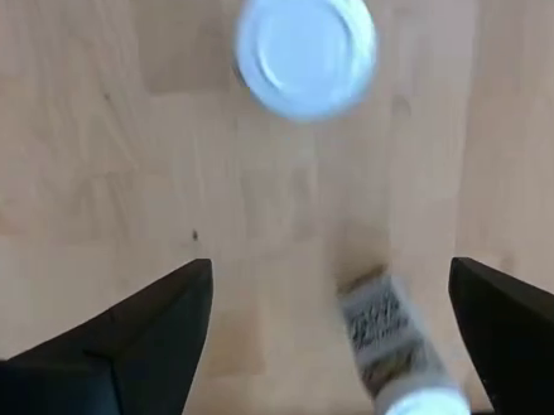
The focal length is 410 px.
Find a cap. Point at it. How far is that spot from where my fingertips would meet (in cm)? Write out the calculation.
Where the fingertips would meet: pixel (331, 275), depth ≈ 10.9 cm
Cap: pixel (306, 46), depth ≈ 12.6 cm
Ahead = object depth - fingertip depth = 12.6 - 10.9 = 1.7 cm
Right of the fingertips ≈ -0.6 cm
Down from the fingertips ≈ -6.8 cm
Total distance = √(ahead² + right² + down²) = √(1.7² + (-0.6)² + (-6.8)²) = 7.0 cm
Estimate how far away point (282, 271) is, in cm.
28.1
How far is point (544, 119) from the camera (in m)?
0.249
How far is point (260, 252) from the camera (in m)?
0.275
